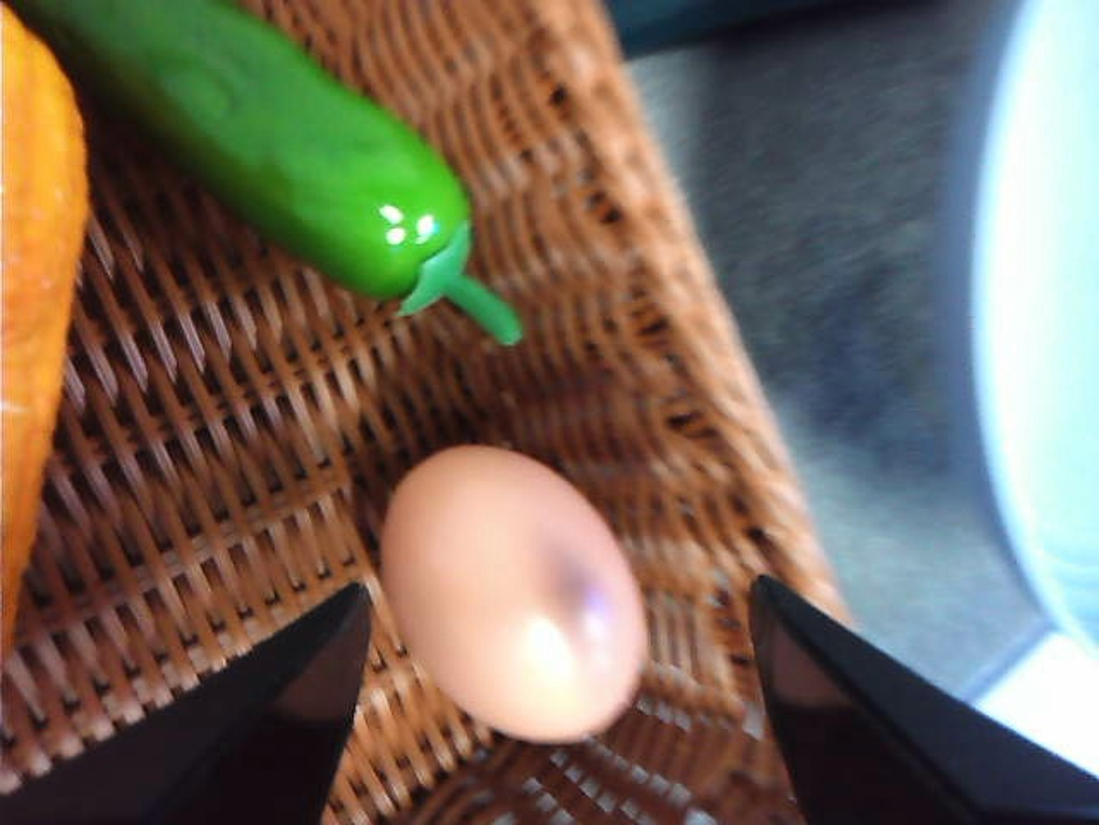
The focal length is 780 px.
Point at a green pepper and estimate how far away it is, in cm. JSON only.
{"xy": [306, 158], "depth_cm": 13.4}
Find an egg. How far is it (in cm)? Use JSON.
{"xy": [512, 593], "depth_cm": 14.0}
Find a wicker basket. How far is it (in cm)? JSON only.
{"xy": [249, 408], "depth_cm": 16.0}
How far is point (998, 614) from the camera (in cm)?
26.4
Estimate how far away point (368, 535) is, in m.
0.171
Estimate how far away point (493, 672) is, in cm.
13.9
